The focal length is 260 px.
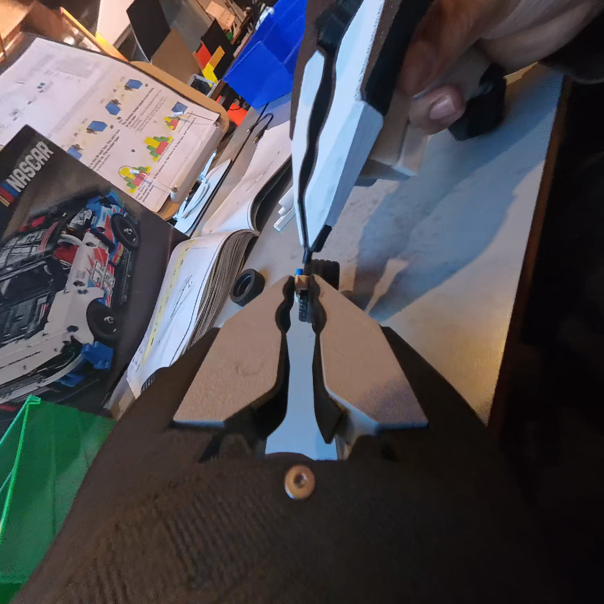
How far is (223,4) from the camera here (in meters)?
4.597

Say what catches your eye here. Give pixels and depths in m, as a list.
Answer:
- small black pin (307, 256): 0.140 m
- blue bin (272, 63): 0.518 m
- beam (302, 282): 0.136 m

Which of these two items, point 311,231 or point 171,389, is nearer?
point 171,389

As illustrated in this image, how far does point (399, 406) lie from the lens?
6.8cm

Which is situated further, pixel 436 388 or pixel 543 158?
pixel 543 158

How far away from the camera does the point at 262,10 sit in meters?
3.233

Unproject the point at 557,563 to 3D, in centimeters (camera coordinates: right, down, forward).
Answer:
(14.2, 14.6, 14.3)

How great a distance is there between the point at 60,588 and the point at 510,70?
0.268 metres

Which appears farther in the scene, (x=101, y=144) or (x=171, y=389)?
(x=101, y=144)

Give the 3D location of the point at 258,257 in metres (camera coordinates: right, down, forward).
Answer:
(-0.055, -0.054, 0.317)

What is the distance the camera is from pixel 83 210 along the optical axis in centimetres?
38.5

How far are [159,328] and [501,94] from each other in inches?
16.64

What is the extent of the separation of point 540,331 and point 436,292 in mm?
140

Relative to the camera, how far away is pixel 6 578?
0.394 feet

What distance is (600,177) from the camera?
0.676ft

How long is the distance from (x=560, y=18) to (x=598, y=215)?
0.142 meters

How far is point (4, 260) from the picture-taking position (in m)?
0.340

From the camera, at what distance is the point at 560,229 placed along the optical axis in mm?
214
